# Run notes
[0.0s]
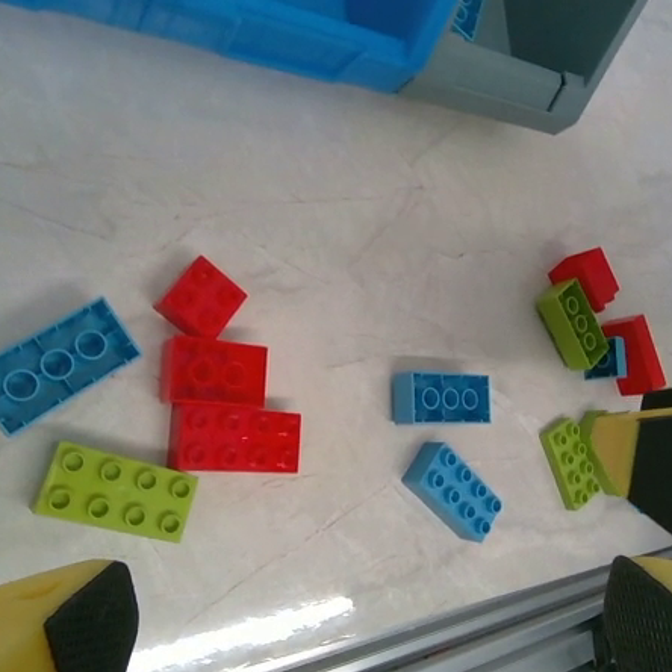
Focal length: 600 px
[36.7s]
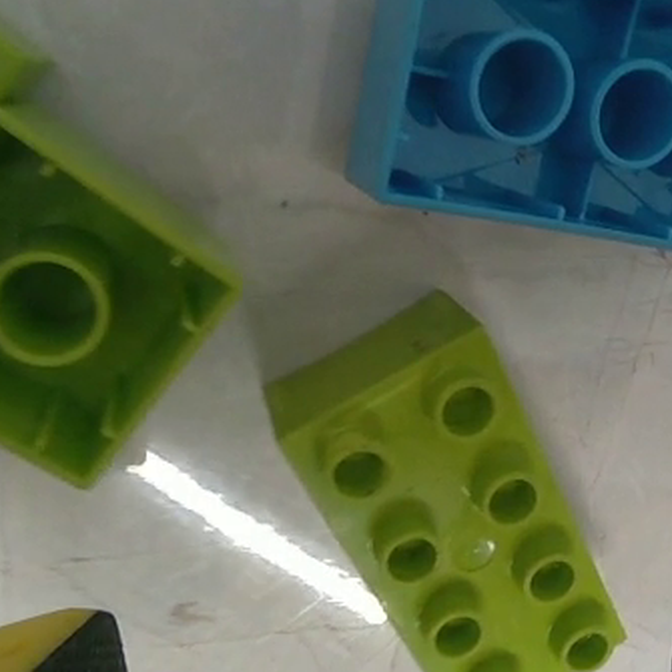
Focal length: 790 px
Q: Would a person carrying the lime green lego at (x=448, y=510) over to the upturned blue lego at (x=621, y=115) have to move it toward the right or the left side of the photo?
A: right
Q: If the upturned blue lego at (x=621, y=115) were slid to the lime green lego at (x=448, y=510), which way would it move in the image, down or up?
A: down
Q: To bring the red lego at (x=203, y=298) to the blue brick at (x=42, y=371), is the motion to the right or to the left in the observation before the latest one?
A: left
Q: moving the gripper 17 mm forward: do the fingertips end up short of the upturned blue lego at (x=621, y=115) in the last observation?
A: Yes.
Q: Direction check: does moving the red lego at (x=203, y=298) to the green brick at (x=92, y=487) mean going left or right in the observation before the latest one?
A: left
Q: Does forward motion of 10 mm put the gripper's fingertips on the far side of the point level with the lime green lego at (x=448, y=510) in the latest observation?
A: No.
